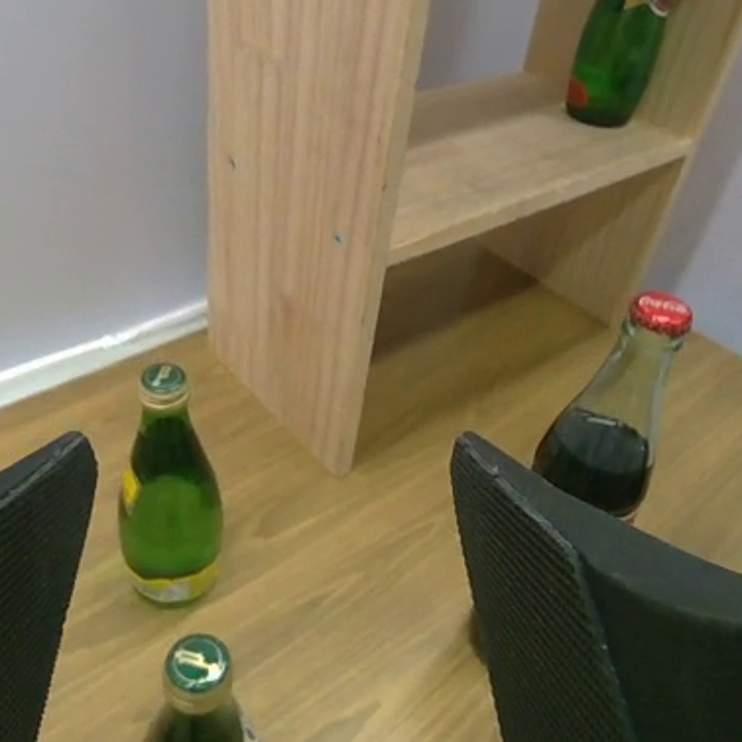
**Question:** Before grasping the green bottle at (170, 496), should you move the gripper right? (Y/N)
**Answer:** N

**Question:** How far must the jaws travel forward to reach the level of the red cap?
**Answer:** 0.154m or so.

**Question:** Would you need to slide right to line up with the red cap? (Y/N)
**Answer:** Y

